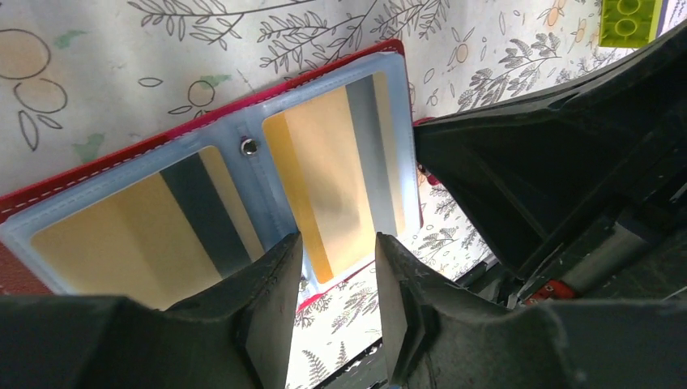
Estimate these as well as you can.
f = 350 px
Counting pixel columns from the left edge, does the card holder @ (192, 202) come after the middle column? no
Going by the picture, should the card holder @ (192, 202) be shifted right or left to make it more off-centre? left
